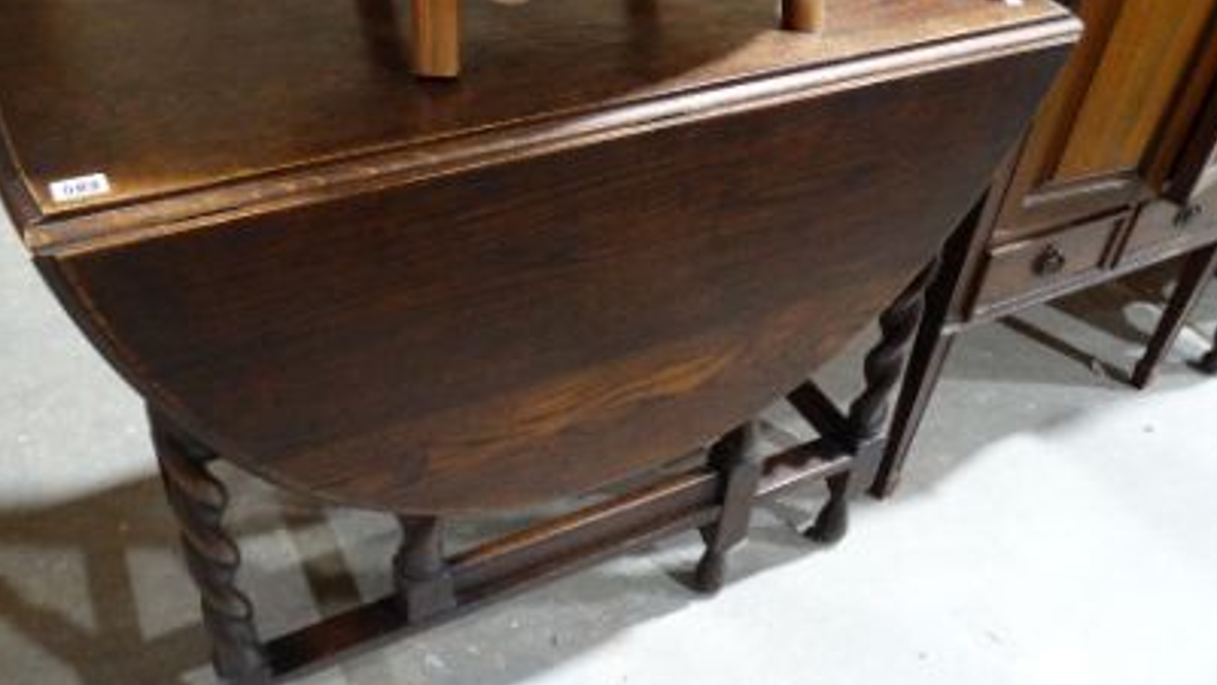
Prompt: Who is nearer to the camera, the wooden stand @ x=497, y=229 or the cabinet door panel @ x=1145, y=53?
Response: The wooden stand.

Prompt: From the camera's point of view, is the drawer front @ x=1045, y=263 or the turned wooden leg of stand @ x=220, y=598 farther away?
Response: The drawer front.

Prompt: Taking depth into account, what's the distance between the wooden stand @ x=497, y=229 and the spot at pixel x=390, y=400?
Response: 0.19 metres.

